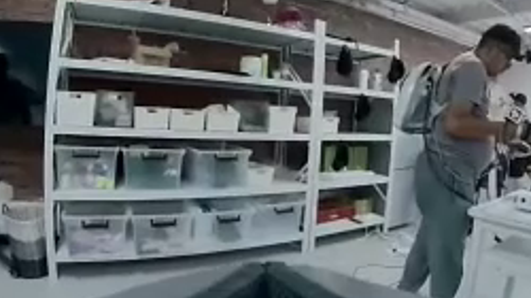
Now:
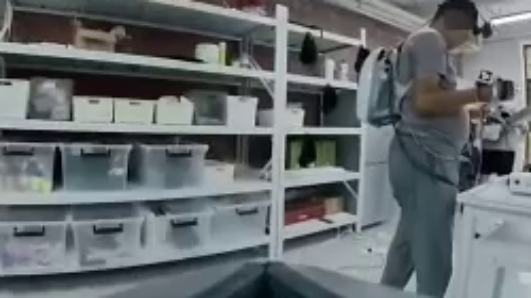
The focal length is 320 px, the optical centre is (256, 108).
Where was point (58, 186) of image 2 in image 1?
[119, 184]
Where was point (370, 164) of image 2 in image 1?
[399, 169]
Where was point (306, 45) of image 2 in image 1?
[343, 56]
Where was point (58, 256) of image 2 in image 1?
[118, 246]
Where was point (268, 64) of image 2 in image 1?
[307, 75]
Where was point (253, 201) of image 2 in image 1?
[290, 201]
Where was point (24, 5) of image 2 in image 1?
[83, 19]
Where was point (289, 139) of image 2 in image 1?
[324, 144]
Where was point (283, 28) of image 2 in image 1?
[321, 42]
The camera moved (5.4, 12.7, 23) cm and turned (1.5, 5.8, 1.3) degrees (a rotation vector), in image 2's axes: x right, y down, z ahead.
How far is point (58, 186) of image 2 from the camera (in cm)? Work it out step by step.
Same point in image 1: (119, 184)
Lens distortion: too large to triangulate
Depth by eye ≈ 172.5 cm
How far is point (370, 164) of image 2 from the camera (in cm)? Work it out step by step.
Same point in image 1: (399, 169)
Lens distortion: too large to triangulate
Depth by eye ≈ 295.2 cm
